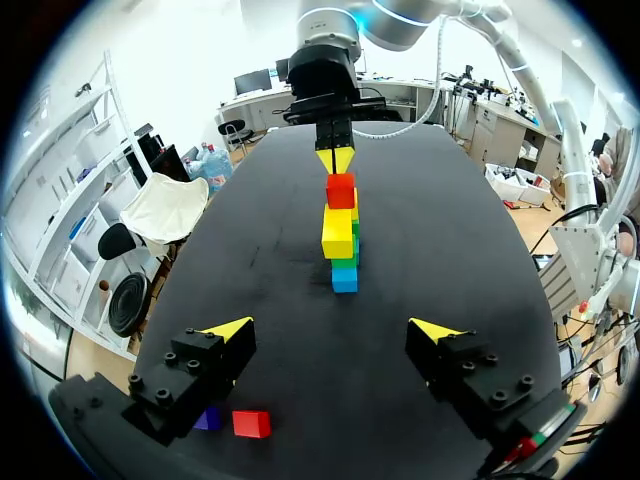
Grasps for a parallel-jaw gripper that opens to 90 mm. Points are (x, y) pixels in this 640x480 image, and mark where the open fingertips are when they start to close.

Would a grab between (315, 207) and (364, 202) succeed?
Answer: Yes

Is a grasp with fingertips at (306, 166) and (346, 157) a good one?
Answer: No

